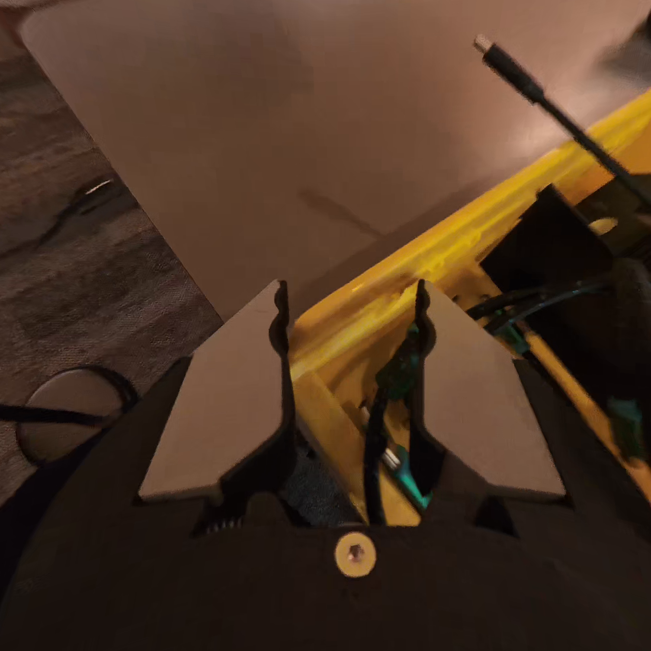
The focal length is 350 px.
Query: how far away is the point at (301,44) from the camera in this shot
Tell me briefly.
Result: That's 27.3 centimeters.
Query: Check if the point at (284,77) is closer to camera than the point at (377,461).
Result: No.
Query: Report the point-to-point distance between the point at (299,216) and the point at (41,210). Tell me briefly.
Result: Just about 113.8 centimeters.
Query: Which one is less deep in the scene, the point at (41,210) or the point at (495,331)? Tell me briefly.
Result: The point at (495,331) is closer to the camera.
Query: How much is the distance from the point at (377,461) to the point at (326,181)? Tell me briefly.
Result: Somewhere around 18.8 centimeters.
